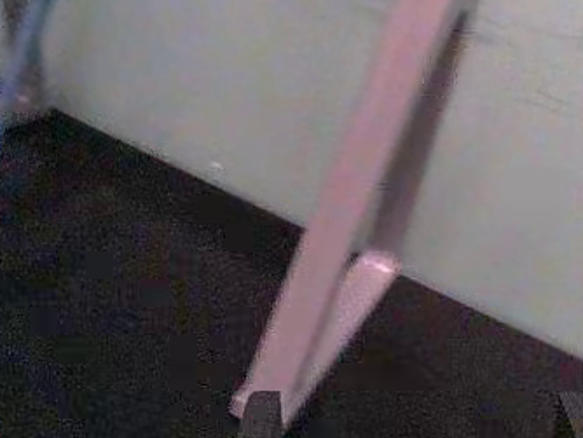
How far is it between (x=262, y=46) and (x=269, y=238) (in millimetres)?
126

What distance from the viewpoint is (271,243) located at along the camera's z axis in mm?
454

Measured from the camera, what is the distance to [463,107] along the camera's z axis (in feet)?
1.315

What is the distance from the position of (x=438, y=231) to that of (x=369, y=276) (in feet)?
0.186

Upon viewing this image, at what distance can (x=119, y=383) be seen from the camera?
325mm

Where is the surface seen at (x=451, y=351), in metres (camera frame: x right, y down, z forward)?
(0.094, 0.078, 0.397)

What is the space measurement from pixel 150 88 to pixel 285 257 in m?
0.162

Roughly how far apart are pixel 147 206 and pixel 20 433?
18.8cm

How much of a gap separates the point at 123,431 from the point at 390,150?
0.533 ft

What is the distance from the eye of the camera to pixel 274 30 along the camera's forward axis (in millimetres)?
445

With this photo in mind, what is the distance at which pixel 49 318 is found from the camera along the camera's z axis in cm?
35.0

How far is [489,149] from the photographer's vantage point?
0.403 m

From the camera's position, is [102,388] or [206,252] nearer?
[102,388]

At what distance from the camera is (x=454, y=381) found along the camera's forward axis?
37.5 centimetres

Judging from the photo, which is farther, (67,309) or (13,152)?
(13,152)

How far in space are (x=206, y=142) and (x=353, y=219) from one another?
0.235 meters

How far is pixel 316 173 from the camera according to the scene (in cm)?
47.0

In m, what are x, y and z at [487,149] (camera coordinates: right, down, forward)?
(0.119, -0.042, 0.404)

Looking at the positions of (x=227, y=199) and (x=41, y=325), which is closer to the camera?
(x=41, y=325)

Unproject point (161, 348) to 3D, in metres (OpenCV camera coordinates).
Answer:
(-0.062, 0.063, 0.349)

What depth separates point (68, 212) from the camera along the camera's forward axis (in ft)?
1.412
